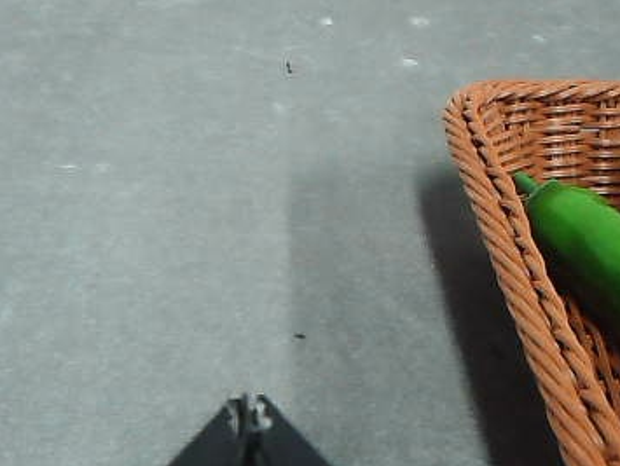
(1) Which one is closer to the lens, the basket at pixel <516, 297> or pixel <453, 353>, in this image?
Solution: The closer one is the basket at pixel <516, 297>.
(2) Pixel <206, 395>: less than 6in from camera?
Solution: nope
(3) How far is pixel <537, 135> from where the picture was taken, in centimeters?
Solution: About 34.9cm.
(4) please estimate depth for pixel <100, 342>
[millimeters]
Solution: About 291mm.
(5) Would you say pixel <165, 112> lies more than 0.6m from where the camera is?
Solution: nope
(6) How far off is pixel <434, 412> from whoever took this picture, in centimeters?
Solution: Maybe 27.5cm.
